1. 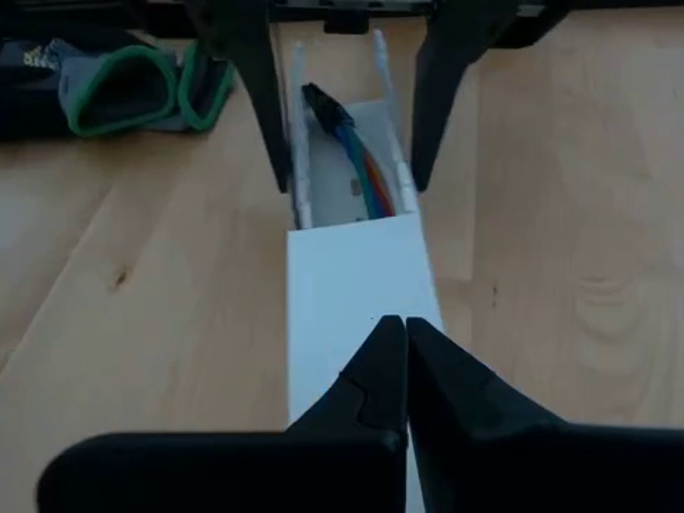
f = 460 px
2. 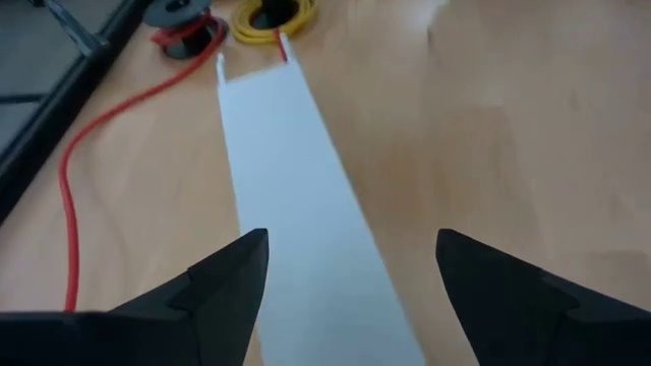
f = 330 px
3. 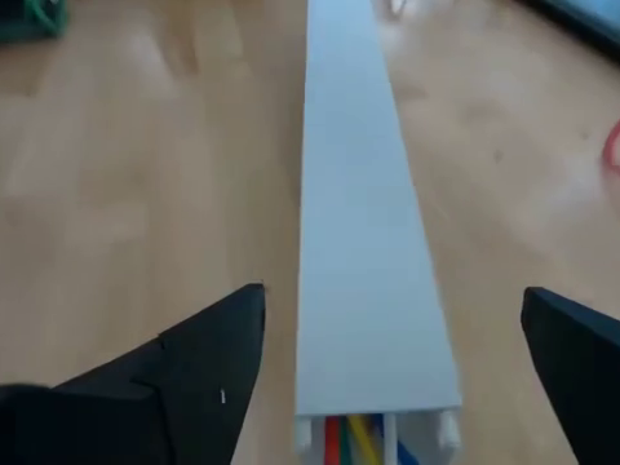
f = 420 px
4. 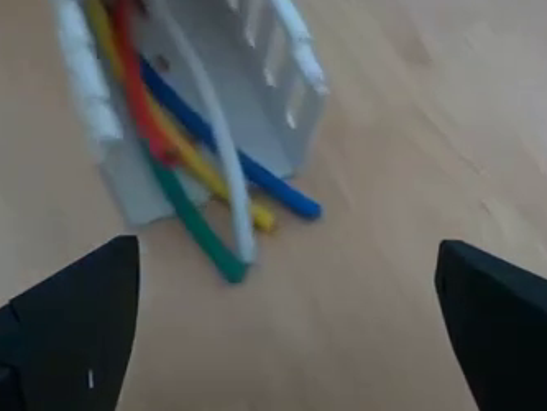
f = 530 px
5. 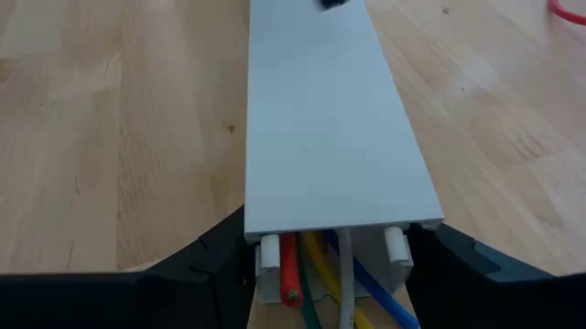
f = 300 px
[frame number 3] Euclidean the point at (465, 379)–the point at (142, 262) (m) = 0.160
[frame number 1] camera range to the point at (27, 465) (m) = 0.191
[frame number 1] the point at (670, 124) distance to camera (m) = 0.243
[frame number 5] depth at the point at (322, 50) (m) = 0.111
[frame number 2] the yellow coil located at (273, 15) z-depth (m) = 0.302
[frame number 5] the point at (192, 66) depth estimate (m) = 0.182
